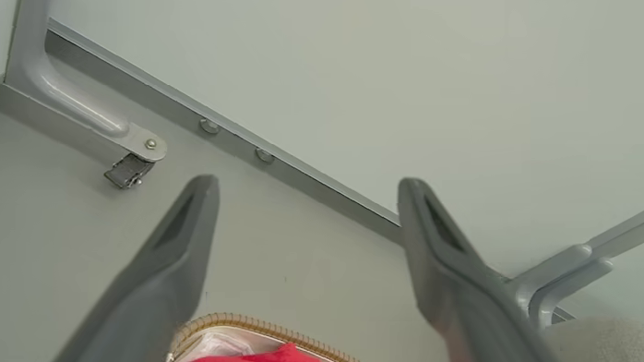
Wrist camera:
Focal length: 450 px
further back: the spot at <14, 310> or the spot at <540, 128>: the spot at <540, 128>
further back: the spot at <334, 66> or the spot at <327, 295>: the spot at <327, 295>
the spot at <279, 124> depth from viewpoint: 69.3 cm
